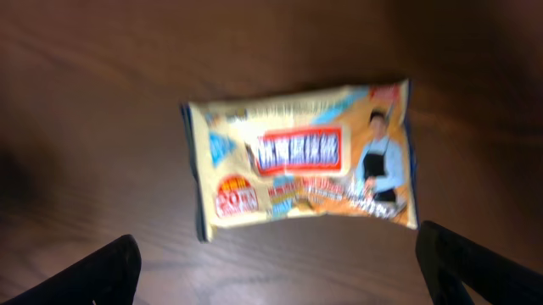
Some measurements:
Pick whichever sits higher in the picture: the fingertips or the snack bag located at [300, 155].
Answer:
the snack bag located at [300, 155]
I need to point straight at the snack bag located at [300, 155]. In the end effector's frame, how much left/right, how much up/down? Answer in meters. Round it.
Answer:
right 0.03 meters, then down 0.04 meters
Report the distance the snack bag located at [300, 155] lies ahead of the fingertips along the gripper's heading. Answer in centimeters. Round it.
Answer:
around 15 centimeters
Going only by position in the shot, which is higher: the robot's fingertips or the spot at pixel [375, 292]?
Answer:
the robot's fingertips
